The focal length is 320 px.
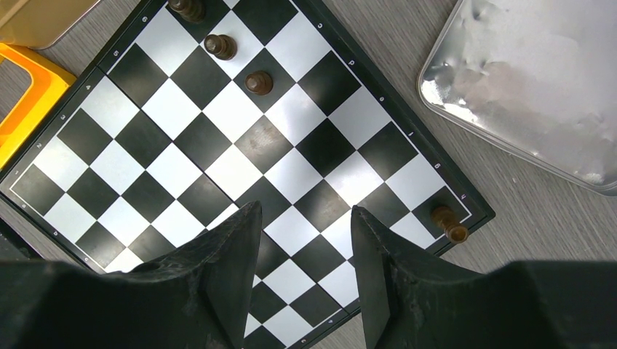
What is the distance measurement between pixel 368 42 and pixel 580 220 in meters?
0.222

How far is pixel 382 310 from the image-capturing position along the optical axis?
0.267 ft

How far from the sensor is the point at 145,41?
21.4 cm

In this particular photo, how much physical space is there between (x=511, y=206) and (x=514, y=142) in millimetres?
53

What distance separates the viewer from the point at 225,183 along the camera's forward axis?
0.238 meters

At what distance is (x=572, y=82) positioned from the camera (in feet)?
0.726

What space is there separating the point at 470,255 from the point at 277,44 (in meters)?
0.227

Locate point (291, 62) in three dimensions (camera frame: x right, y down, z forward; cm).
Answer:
(-1.3, -7.7, 21.3)

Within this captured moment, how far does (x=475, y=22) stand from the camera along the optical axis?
214 mm

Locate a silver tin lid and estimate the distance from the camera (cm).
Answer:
(531, 88), 22.4 cm

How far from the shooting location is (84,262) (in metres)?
0.263

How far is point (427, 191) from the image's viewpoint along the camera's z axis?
233 mm

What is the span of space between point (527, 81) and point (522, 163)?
6.2 cm

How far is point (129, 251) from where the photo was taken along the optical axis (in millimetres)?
258

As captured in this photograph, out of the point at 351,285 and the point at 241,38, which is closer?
the point at 241,38

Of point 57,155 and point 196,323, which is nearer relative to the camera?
point 196,323

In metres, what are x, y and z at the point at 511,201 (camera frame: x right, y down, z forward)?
(0.161, 0.021, 0.250)

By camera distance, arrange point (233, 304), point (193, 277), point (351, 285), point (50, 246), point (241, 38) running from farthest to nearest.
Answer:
point (50, 246) → point (351, 285) → point (241, 38) → point (233, 304) → point (193, 277)
